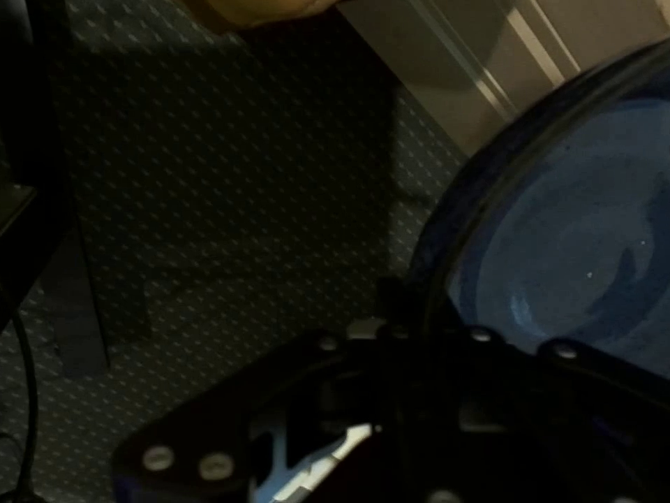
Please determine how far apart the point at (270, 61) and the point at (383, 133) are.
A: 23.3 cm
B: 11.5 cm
A
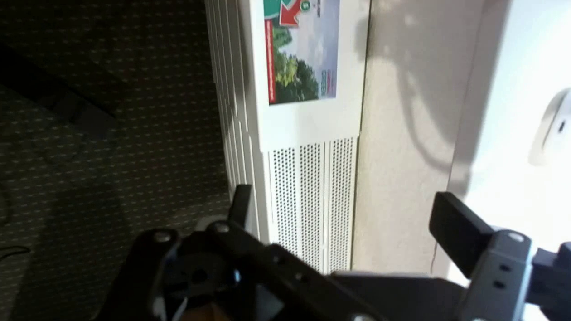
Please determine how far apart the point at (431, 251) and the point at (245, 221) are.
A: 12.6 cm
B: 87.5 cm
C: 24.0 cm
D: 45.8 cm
C
